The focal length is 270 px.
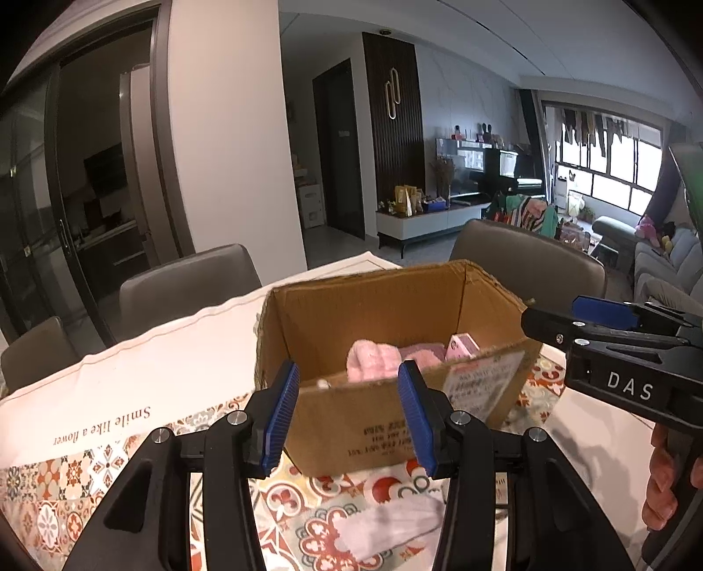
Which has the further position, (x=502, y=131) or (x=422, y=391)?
(x=502, y=131)

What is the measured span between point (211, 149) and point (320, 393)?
1.303 meters

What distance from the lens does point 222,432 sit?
6.8 cm

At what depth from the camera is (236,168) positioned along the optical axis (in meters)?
1.121

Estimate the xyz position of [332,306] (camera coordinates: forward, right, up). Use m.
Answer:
(0.293, -0.017, -0.008)

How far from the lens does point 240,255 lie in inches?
23.22

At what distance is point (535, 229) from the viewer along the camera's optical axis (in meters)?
1.071

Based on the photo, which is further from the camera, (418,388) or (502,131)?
(502,131)

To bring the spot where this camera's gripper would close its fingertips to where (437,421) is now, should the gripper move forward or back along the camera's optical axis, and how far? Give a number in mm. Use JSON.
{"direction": "back", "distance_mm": 54}

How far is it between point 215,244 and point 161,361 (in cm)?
96.8

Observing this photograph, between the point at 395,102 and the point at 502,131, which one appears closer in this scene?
the point at 395,102

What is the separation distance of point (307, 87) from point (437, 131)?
175.3cm

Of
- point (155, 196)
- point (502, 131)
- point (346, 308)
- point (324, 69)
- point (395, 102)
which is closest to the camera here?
point (346, 308)

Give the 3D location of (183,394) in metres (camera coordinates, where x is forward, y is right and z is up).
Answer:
(0.336, -0.250, -0.144)

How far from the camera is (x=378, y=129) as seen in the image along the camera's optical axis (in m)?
2.167

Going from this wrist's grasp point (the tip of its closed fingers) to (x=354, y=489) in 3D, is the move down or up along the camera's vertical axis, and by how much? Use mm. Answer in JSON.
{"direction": "down", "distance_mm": 154}

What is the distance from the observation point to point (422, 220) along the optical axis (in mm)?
2358

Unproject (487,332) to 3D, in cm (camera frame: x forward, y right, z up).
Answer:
(26.9, 15.4, -3.7)

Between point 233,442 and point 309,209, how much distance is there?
364.6cm

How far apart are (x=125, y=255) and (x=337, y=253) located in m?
2.482

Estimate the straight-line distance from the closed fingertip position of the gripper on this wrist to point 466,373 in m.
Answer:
0.095

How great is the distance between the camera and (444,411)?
0.272 feet

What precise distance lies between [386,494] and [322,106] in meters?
3.596

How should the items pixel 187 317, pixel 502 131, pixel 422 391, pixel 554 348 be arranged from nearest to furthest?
pixel 422 391, pixel 554 348, pixel 187 317, pixel 502 131

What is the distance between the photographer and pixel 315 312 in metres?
0.293

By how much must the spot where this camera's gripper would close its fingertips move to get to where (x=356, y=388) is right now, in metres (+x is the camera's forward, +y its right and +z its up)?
(0.028, 0.005, -0.020)

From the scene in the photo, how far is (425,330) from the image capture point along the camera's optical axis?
33.1 centimetres
